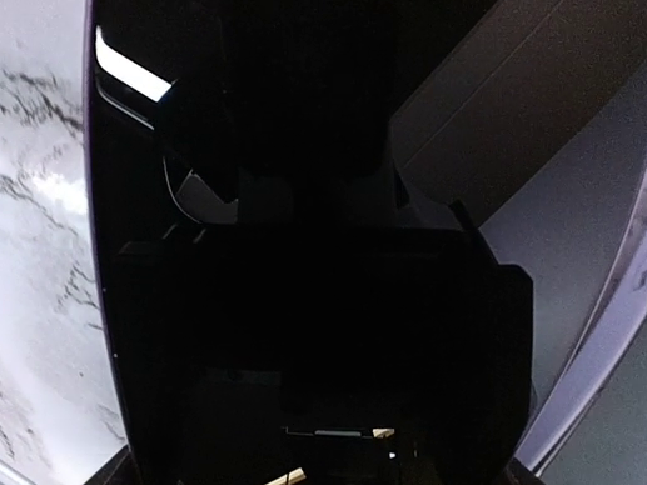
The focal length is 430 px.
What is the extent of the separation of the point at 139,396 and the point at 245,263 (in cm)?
3.7

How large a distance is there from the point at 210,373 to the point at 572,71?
99 mm

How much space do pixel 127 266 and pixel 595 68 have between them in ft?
0.356

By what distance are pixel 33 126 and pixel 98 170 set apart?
0.065 feet

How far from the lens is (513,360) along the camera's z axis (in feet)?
0.251

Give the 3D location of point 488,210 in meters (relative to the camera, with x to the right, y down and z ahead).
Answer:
(0.035, -0.007, 0.087)

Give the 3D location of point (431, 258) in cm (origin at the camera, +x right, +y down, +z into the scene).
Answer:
(1.9, 0.3, 7.3)

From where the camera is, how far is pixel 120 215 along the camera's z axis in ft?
0.265

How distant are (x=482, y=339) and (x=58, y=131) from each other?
0.095 m

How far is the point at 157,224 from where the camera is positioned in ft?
0.259

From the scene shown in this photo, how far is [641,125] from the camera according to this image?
0.276 ft

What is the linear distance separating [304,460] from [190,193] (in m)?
0.059

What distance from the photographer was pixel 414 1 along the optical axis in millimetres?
73

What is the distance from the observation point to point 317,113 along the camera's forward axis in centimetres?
7.0

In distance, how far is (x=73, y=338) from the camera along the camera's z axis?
0.088 metres

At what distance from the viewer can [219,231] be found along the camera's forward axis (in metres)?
0.073

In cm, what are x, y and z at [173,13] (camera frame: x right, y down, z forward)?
(-2.8, -4.3, 7.0)

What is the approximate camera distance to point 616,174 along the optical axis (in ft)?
0.283

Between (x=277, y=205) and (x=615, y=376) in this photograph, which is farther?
(x=615, y=376)
